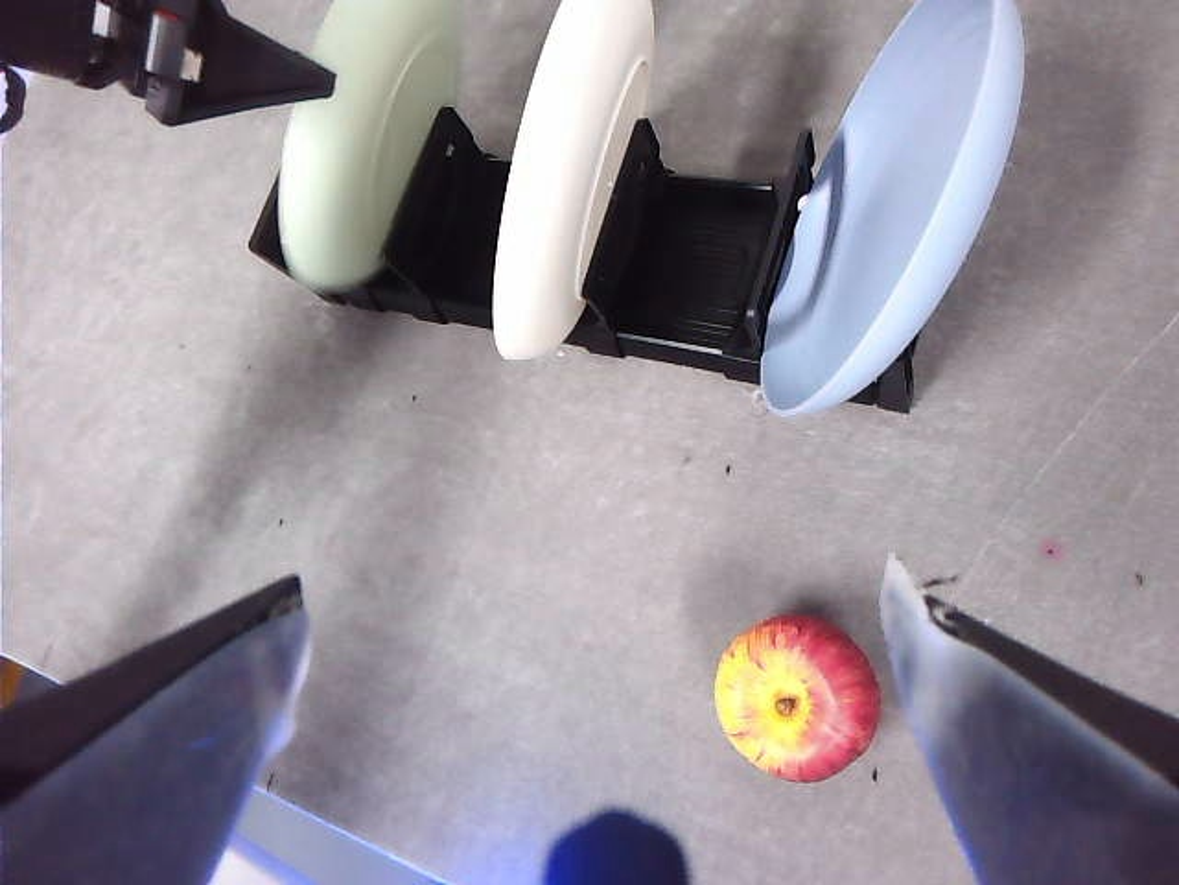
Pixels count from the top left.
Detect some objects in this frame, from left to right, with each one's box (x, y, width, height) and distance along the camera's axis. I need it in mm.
white plate: [278, 0, 181, 291]; 416 mm
white plate: [494, 0, 160, 360]; 332 mm
white plate: [763, 0, 261, 415]; 373 mm

